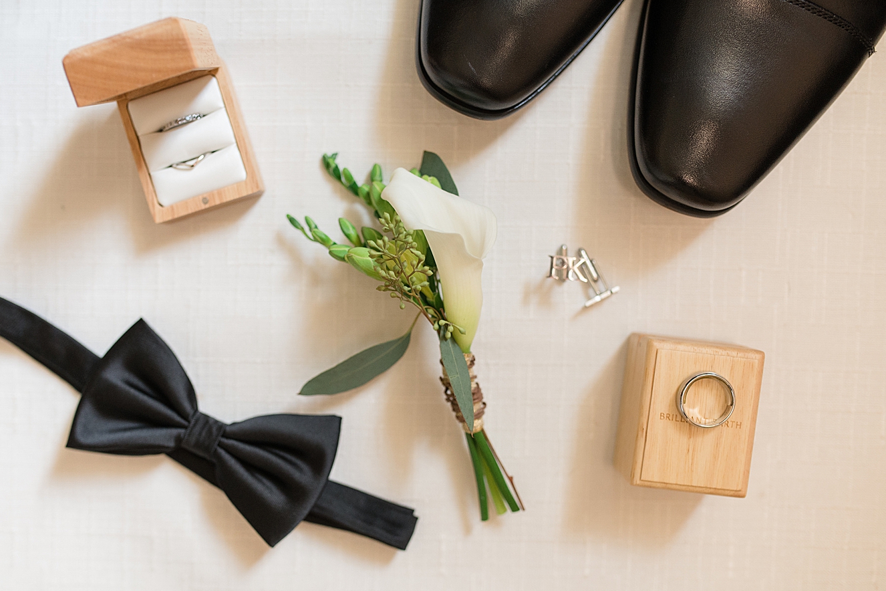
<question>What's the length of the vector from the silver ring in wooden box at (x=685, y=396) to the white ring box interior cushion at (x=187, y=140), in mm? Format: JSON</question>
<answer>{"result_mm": 214}</answer>
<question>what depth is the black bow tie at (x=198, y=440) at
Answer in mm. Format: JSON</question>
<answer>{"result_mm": 279}</answer>
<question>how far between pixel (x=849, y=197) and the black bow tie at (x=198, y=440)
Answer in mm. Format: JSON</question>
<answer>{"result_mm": 282}</answer>
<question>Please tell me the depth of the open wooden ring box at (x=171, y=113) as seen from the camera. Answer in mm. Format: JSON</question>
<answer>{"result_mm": 267}</answer>
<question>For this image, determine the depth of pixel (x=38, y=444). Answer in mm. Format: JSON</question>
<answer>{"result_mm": 298}</answer>
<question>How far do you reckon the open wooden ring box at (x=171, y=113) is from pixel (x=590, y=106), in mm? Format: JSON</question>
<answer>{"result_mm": 167}</answer>
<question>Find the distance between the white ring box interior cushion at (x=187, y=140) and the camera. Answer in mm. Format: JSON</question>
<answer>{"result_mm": 268}</answer>
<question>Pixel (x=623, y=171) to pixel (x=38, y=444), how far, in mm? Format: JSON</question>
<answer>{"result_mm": 273}</answer>
